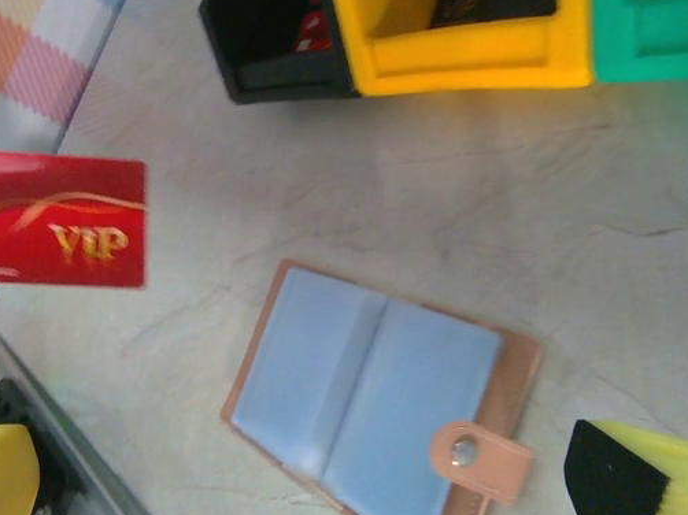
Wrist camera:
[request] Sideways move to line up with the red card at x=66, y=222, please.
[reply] Left: 9.2 cm
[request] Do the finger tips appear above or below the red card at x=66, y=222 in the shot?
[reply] Below
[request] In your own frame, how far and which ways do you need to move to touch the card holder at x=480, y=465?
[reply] Right: 6.4 cm / down: 7.7 cm / forward: 6.6 cm
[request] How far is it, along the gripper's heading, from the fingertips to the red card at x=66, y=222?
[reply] 12.9 cm
